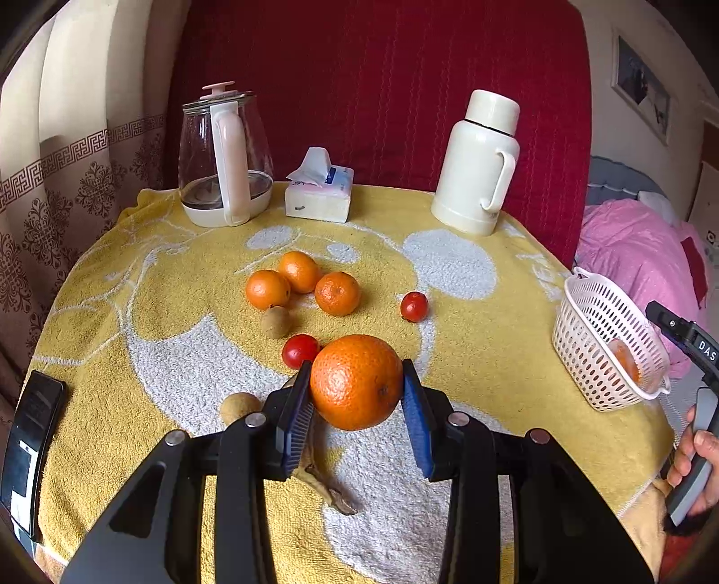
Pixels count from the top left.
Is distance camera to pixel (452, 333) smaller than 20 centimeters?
no
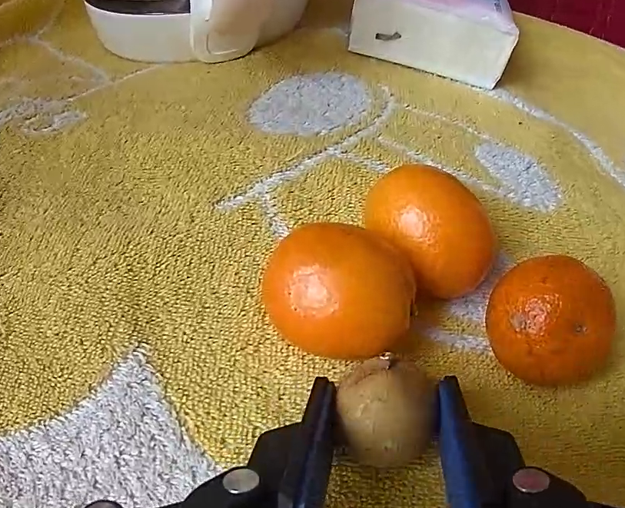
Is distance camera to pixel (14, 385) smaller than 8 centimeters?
no
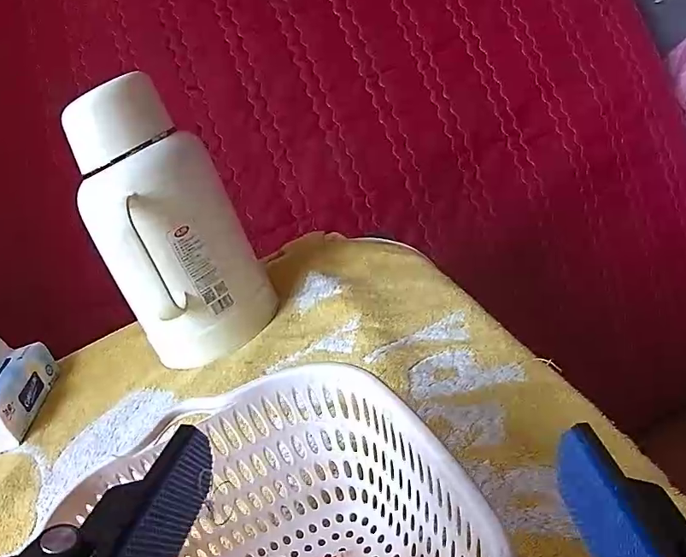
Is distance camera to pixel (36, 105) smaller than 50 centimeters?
no
